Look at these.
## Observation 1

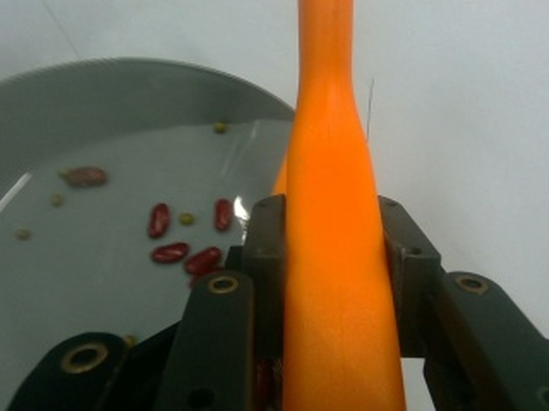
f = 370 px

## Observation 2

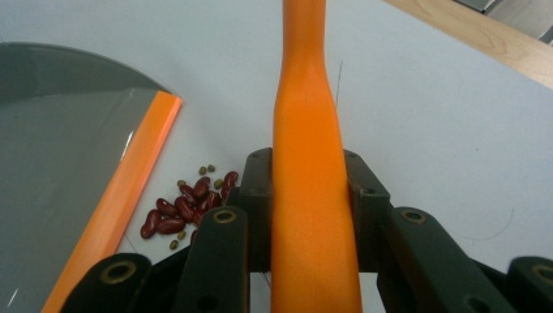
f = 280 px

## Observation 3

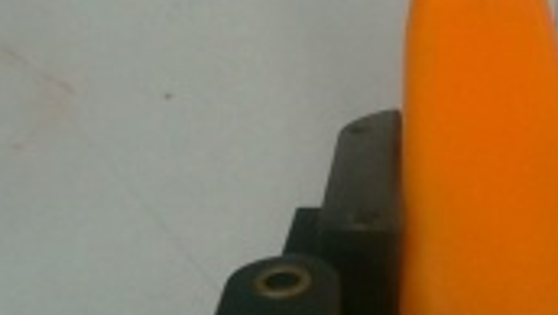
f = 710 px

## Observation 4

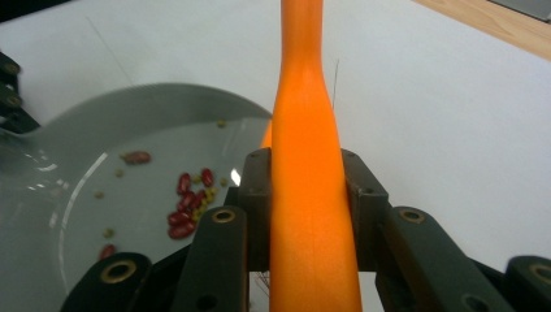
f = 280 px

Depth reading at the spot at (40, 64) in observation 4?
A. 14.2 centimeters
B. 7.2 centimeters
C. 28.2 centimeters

C.

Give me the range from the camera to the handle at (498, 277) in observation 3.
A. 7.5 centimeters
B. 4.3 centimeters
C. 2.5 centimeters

A.

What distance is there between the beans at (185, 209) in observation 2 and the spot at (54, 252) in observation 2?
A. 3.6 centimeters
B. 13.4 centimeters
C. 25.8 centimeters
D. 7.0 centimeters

D.

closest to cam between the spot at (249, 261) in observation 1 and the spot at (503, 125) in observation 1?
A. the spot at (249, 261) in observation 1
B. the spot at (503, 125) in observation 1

A.

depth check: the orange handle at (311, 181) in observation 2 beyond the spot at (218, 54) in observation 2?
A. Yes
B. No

B.

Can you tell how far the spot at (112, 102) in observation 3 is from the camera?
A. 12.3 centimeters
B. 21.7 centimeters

B.

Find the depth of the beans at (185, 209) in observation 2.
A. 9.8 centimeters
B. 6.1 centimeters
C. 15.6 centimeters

C.

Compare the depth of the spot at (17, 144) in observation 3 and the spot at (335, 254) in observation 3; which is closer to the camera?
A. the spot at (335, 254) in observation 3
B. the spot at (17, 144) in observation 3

A.

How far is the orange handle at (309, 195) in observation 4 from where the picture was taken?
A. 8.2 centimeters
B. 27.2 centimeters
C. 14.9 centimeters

A.

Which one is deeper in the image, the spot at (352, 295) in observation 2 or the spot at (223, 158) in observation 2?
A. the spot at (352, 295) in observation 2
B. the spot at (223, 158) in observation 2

B.

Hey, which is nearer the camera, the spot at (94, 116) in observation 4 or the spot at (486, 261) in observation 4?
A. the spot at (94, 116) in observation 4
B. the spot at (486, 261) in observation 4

B.

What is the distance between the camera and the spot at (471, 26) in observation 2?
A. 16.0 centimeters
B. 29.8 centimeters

B.

